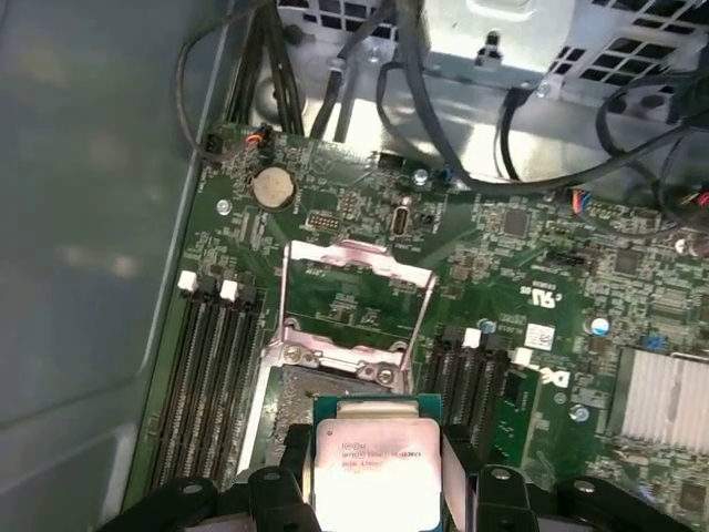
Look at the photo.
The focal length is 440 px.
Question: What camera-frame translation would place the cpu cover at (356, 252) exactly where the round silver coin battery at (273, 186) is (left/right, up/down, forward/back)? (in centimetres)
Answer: 4.1 cm to the left / 3.2 cm up / 0.1 cm back

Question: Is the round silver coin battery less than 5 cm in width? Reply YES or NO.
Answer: YES

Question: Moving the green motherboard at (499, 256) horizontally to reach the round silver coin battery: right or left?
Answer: left

